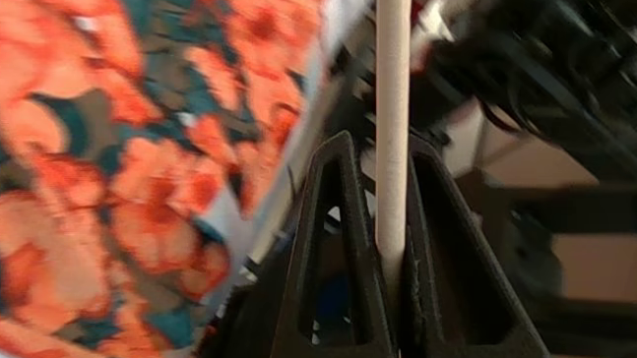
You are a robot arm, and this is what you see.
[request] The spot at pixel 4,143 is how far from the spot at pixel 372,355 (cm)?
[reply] approx 36.6 centimetres
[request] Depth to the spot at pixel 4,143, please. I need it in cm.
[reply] Maybe 38.5 centimetres.
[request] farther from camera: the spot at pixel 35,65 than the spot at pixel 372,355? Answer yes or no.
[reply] Yes.
